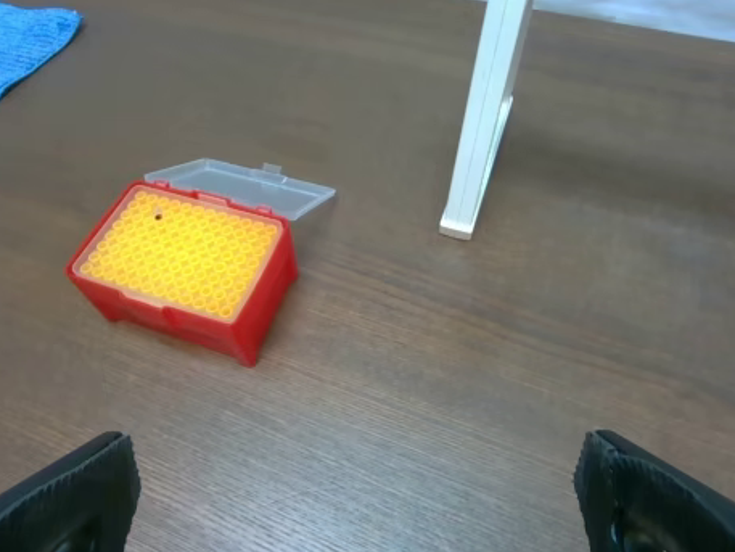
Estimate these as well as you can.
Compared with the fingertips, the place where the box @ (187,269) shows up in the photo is higher.
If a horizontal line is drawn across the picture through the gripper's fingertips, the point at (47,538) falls below it.
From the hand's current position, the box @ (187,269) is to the left.
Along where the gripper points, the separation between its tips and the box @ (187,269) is 8.5 in.
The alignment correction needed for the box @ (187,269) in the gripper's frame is 4.3 in to the left and 2.9 in down.
